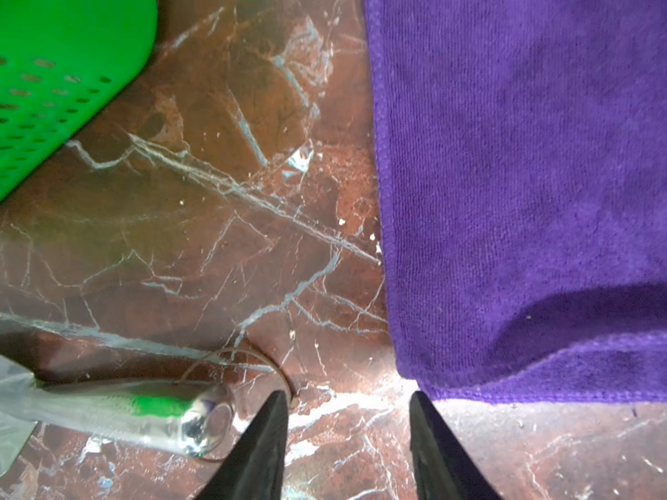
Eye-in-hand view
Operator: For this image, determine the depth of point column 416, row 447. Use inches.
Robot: The camera is separated from point column 416, row 447 by 3.3in.
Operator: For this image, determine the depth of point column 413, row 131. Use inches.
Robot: The camera is separated from point column 413, row 131 by 4.6in.
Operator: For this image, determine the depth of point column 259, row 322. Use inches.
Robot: The camera is separated from point column 259, row 322 by 5.7in.
